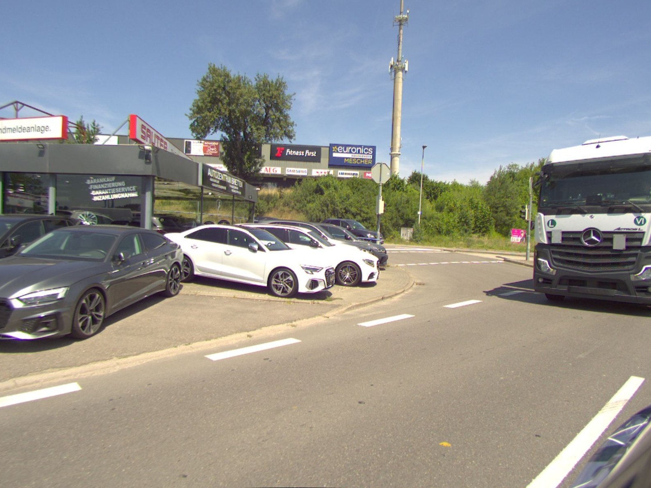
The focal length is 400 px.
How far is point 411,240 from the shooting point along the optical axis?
1503 inches

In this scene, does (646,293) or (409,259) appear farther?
(409,259)

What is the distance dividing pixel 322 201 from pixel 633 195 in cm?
2905

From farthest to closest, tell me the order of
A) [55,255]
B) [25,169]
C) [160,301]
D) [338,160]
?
1. [338,160]
2. [25,169]
3. [160,301]
4. [55,255]

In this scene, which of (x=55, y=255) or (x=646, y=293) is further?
(x=646, y=293)

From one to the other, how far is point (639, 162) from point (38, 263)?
11176 mm

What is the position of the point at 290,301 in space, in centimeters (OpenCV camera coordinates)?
(-75, 117, 855)

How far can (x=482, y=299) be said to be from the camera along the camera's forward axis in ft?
33.9

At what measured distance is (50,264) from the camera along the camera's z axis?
5312 millimetres

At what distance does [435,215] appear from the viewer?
131 ft

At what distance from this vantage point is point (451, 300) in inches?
397

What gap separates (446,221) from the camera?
133 ft

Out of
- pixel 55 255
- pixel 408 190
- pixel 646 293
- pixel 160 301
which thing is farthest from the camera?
pixel 408 190

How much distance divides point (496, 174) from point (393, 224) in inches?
802

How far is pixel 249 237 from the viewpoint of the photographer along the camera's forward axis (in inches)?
368

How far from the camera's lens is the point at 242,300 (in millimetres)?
8339

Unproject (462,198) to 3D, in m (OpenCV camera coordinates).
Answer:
(15.62, -5.07, 47.50)

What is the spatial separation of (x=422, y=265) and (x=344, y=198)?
19404mm

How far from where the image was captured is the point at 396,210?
129 feet

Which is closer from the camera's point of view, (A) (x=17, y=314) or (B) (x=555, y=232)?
(A) (x=17, y=314)

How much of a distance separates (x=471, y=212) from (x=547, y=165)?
3321 centimetres

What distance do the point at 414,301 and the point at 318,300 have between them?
2507 mm

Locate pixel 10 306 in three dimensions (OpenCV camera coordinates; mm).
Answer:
(-3686, 710, 4484)
